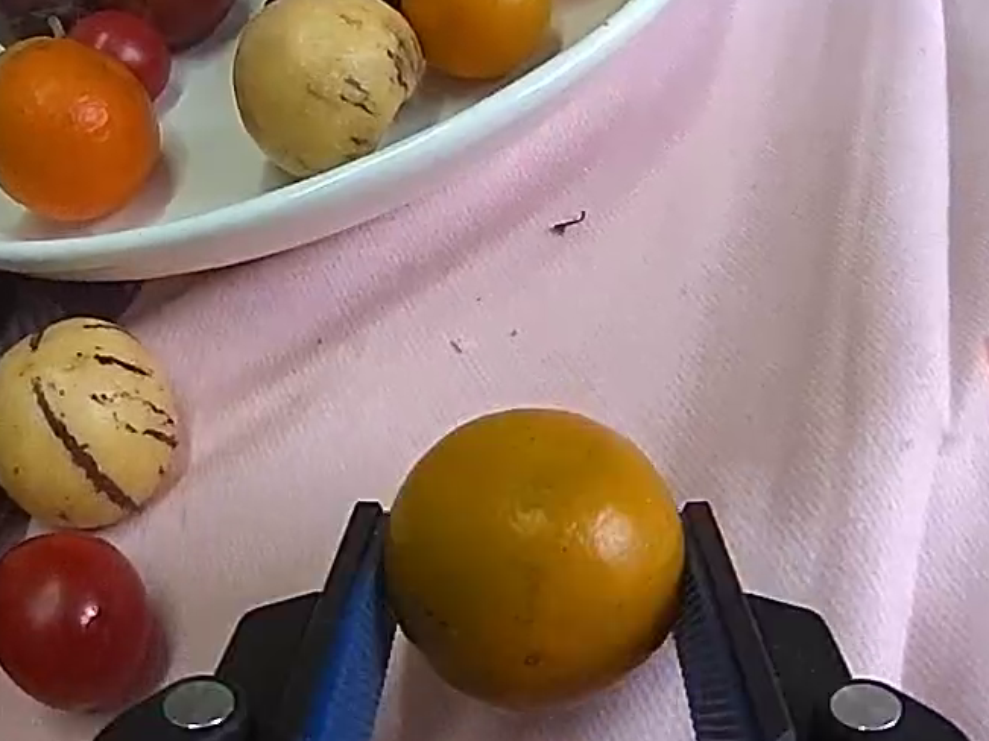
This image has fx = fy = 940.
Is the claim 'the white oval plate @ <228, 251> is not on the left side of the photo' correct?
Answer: No.
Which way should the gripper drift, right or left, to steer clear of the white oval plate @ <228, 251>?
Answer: Right.
